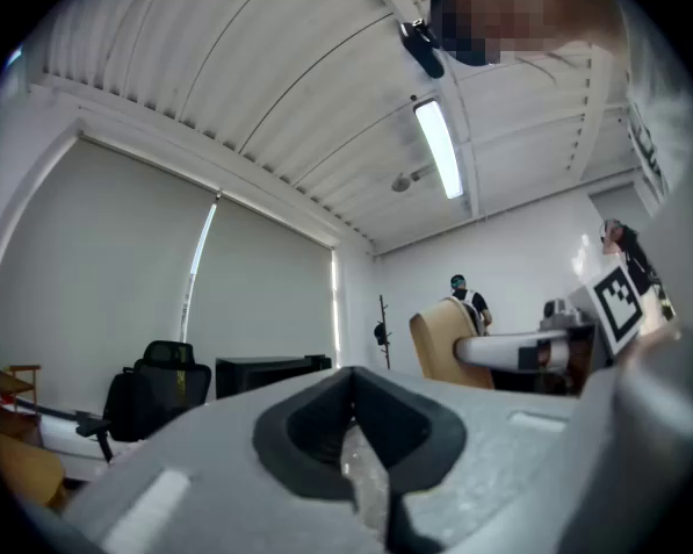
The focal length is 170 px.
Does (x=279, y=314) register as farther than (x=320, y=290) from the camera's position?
No

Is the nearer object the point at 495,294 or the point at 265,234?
the point at 265,234

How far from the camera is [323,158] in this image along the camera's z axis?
5.444ft

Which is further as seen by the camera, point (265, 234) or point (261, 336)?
point (265, 234)

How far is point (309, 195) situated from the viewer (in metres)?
2.16

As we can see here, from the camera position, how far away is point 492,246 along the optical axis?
2.23m

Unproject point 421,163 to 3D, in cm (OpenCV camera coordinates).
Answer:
(86.8, -131.5, 172.8)

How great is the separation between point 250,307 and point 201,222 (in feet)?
3.09

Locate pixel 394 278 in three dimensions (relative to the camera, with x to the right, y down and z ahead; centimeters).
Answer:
(87.5, 2.0, 314.9)

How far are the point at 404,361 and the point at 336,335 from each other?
131.6 cm

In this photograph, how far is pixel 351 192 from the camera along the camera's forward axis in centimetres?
214.3

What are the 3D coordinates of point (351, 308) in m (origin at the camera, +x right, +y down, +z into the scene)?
(0.066, 0.441, 2.422)

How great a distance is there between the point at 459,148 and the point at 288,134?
1.65 meters

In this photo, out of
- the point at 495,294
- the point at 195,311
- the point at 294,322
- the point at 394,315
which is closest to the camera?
the point at 195,311

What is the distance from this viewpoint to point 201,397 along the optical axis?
2.358ft

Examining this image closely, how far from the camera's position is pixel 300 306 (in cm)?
201.5

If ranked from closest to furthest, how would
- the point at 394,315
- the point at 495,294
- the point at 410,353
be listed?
the point at 495,294 → the point at 410,353 → the point at 394,315

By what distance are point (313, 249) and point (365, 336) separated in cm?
147.4

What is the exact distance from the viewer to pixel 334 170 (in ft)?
5.93

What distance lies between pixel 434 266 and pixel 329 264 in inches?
68.68

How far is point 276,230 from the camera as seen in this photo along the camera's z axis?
79.58 inches

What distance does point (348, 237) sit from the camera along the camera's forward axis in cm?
274.9

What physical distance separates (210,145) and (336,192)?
1513 mm
